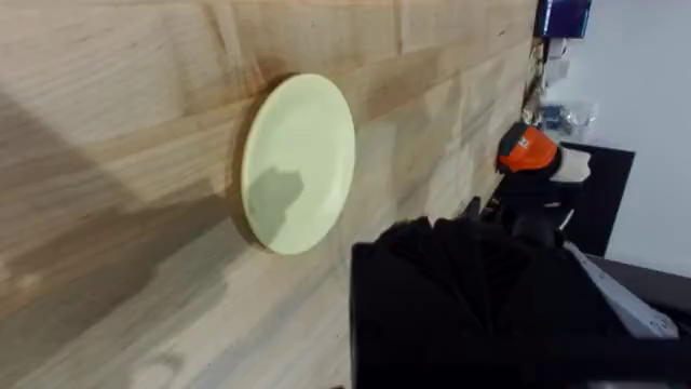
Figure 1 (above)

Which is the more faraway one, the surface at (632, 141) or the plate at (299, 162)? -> The surface at (632, 141).
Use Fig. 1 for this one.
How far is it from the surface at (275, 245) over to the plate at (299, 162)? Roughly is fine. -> I'd say 56 mm.
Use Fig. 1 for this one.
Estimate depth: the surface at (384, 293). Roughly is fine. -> Close to 140 mm.
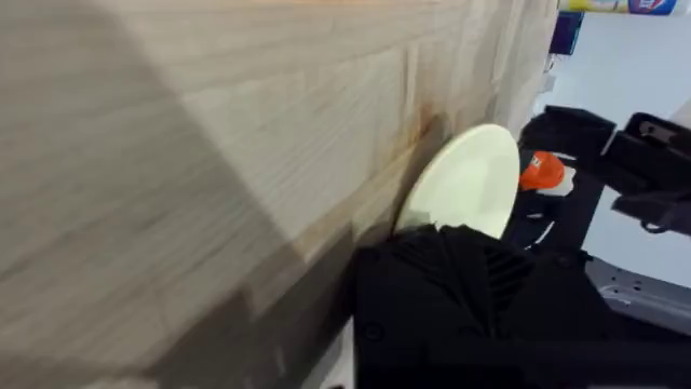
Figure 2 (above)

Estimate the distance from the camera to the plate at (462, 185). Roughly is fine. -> Roughly 214 mm.
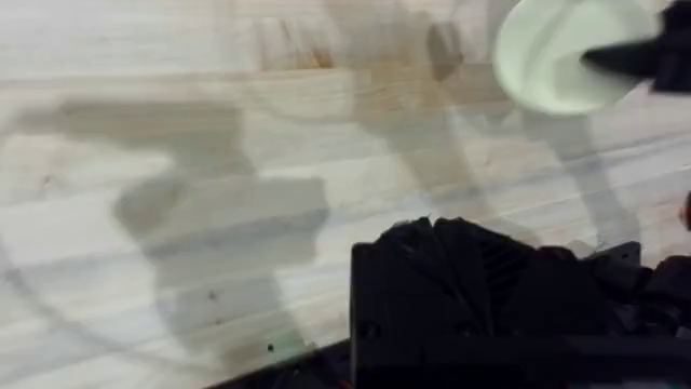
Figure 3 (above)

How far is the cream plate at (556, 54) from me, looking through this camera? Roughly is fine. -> About 342 mm.
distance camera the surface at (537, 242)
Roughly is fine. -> 547 mm or so.
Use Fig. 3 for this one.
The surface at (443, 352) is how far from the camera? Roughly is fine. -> Somewhere near 108 mm.
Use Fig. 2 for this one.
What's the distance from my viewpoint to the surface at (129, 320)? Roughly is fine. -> Maybe 66 mm.
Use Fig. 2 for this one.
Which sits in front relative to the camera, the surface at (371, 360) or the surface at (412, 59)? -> The surface at (371, 360), I think.
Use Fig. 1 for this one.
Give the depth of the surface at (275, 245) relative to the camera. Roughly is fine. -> That's 248 mm.
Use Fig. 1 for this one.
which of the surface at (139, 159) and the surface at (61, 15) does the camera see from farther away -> The surface at (139, 159) is the farther one.
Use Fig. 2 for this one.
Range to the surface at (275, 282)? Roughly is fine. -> 106 mm.
